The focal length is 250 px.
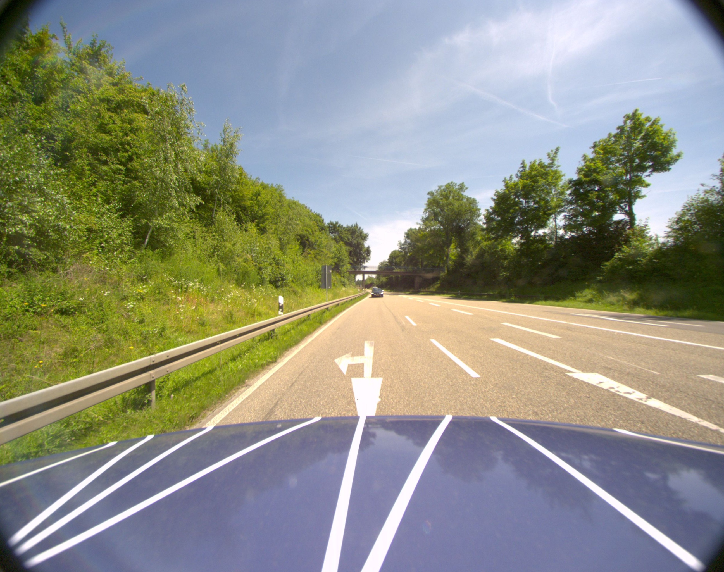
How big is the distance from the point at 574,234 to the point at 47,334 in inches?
1284

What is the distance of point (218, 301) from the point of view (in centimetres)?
1168

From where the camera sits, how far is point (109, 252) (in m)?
8.25

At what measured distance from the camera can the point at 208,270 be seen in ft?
42.1

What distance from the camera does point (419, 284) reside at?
61.5 m

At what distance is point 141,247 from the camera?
11.5 m

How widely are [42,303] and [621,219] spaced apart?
33.0 metres

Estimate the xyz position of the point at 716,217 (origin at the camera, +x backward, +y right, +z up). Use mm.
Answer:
(-14344, 19918, 4044)

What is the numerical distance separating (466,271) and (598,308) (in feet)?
88.7

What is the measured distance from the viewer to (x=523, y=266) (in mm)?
32206

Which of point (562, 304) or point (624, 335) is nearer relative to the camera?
point (624, 335)

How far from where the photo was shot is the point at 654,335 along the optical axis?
7550 mm

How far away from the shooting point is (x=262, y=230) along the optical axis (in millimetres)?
34687

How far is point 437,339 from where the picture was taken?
7837mm

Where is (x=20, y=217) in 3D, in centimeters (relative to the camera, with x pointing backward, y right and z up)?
(-676, -912, 188)

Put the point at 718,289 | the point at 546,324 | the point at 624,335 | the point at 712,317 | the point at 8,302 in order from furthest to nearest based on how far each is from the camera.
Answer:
1. the point at 718,289
2. the point at 712,317
3. the point at 546,324
4. the point at 624,335
5. the point at 8,302

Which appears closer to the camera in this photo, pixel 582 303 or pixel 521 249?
pixel 582 303

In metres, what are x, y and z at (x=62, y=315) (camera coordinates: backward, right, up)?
(-5.97, -7.08, -0.63)

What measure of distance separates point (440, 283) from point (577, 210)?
3296cm

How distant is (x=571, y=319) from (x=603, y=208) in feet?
53.4

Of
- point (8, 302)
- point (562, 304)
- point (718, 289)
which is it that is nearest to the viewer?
point (8, 302)

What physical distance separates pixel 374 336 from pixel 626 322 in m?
10.3

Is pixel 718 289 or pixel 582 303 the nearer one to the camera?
pixel 718 289
